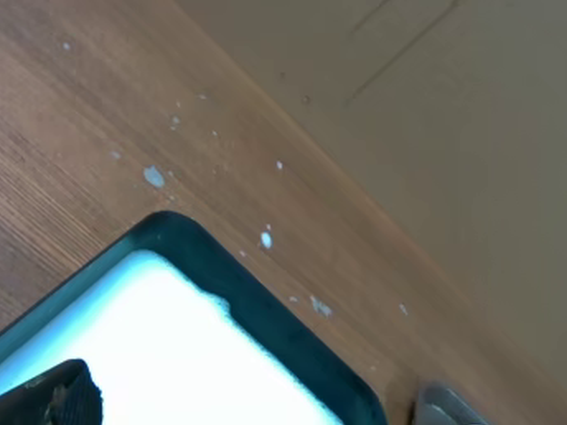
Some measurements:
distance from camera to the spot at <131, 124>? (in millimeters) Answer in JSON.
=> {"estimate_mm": 406}
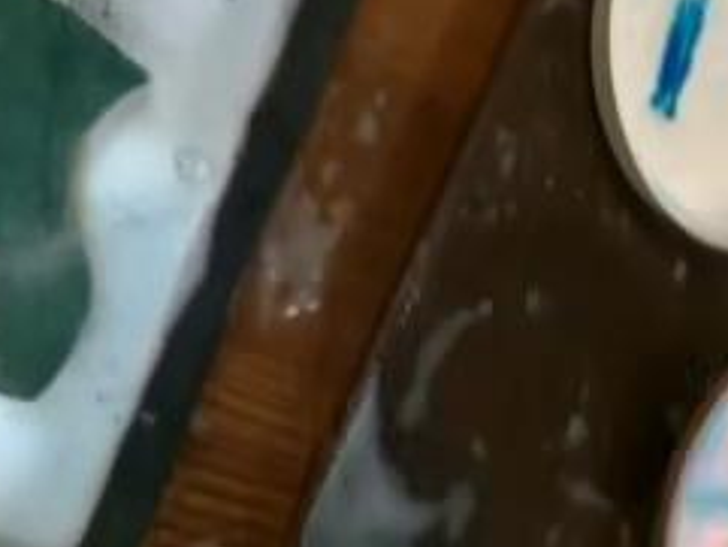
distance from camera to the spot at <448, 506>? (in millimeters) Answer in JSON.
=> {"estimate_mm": 410}
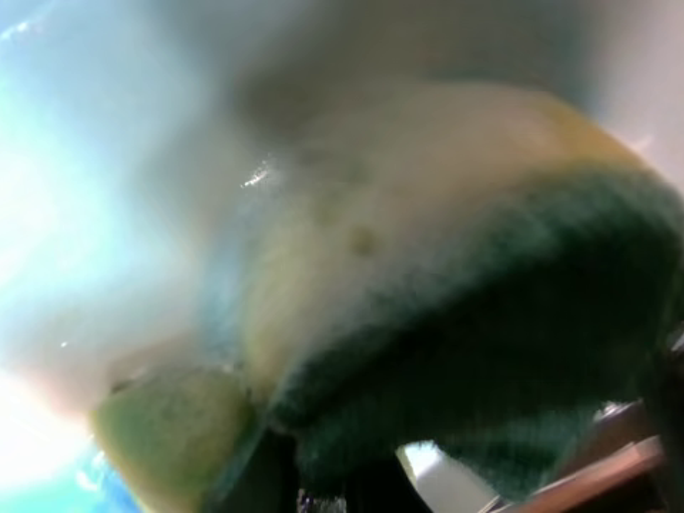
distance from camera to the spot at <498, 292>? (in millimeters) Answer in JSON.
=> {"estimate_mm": 87}
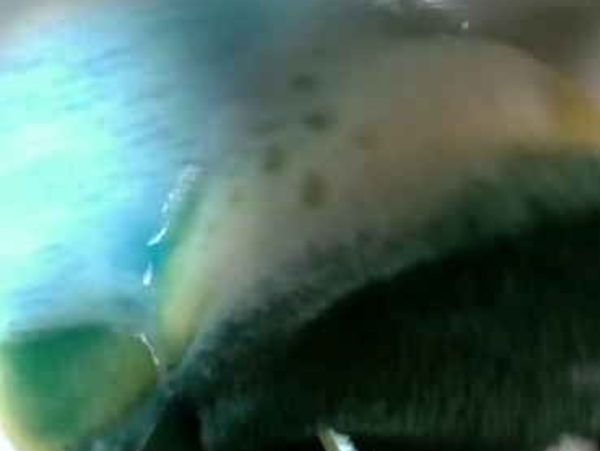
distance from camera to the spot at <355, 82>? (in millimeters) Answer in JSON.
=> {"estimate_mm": 88}
